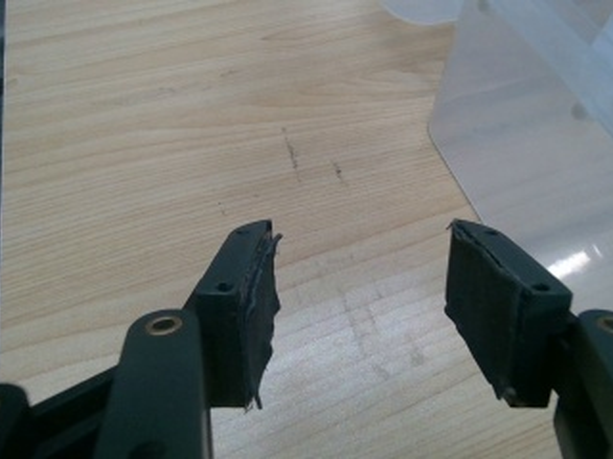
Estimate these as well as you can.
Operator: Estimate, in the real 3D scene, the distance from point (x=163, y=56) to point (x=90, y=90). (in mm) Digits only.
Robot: 49
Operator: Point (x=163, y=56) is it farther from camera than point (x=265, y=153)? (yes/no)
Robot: Yes
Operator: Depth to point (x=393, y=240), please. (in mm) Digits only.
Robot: 201
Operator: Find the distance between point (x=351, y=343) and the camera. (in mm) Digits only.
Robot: 177
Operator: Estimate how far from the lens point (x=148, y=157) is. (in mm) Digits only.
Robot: 228
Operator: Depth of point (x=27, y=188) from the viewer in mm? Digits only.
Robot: 219
